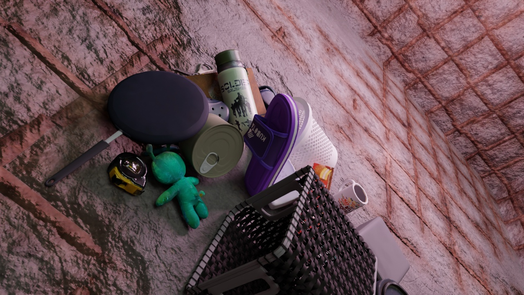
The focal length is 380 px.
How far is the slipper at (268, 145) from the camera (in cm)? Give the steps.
Opposite edges: (292, 98), (245, 185)
Real span across the line of sight ≈ 22.8 cm
Apparent span = √((292 − 245)² + (185 − 98)²) = 99 px
Depth = focal length × real span ÷ apparent span = 380 × 22.8 ÷ 99 = 87.5 cm
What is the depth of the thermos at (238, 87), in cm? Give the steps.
Opposite edges: (222, 51), (244, 134)
Real span across the line of sight ≈ 21.6 cm
Apparent span = √((244 − 222)² + (134 − 51)²) = 86 px
Depth = focal length × real span ÷ apparent span = 380 × 21.6 ÷ 86 = 95.4 cm
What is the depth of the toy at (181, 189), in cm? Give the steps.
Opposite edges: (148, 144), (197, 227)
Real span across the line of sight ≈ 19.8 cm
Apparent span = √((197 − 148)² + (227 − 144)²) = 96 px
Depth = focal length × real span ÷ apparent span = 380 × 19.8 ÷ 96 = 78.4 cm
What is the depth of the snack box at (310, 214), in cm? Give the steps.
Opposite edges: (313, 169), (313, 272)
Real span across the line of sight ≈ 26.5 cm
Apparent span = 272 − 169 = 103 px
Depth = focal length × real span ÷ apparent span = 380 × 26.5 ÷ 103 = 97.8 cm
